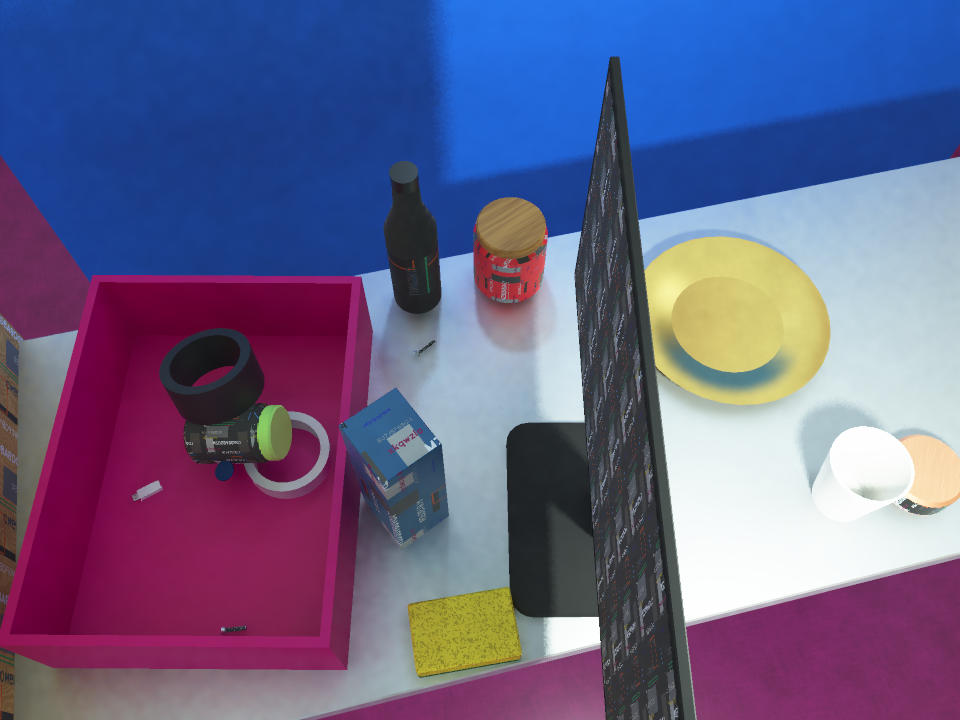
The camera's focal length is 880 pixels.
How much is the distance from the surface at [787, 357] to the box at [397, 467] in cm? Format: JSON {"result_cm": 53.0}
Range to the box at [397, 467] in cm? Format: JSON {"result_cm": 78.6}
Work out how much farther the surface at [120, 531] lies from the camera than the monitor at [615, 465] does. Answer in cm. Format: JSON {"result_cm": 24.1}
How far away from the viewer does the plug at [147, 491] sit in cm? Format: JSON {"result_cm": 97.8}
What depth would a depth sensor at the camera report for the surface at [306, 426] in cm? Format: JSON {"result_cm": 100.7}
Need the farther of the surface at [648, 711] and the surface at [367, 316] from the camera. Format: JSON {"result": "surface at [367, 316]"}
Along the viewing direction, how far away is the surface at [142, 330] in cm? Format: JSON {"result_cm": 107.2}
